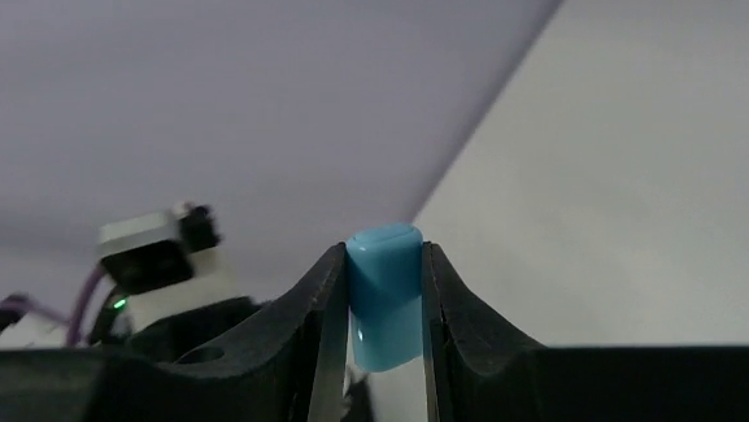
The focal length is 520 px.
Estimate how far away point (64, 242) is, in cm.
68.8
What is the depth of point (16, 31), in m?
0.598
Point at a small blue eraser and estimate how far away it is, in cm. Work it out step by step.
Location: (383, 253)
Edge pixels: (384, 226), (384, 370)
Apparent span = 370 - 226 = 144 px
Real span ~ 3.9 cm
Depth = focal length * real span / apparent span = 520 * 3.9 / 144 = 14.1 cm
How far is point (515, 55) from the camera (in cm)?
74.4
